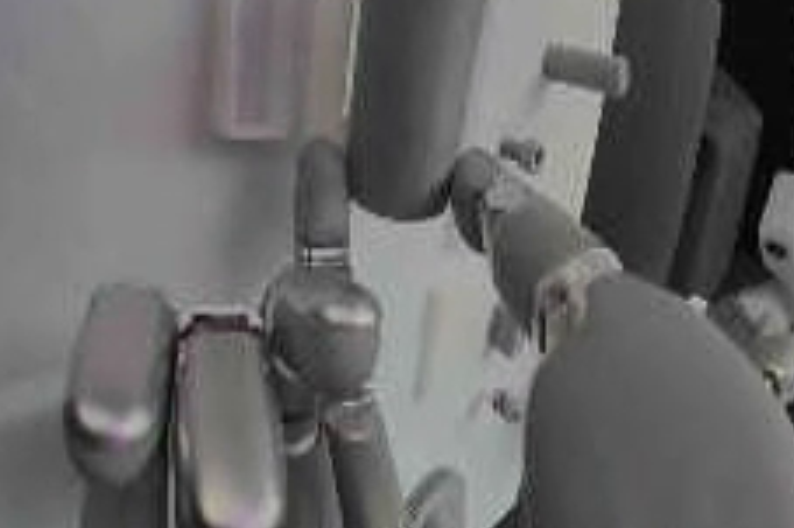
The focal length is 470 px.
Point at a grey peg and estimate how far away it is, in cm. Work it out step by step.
Pixel: (417, 71)
Edge pixels: (356, 66), (469, 85)
Apparent span = √((469 - 356)² + (85 - 66)²) = 115 px
True span ≈ 2.9 cm
Distance from the camera = focal length · true span / apparent span = 470 · 2.9 / 115 = 11.9 cm
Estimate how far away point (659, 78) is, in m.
0.403
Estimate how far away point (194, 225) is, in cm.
12.9
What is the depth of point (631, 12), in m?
0.318
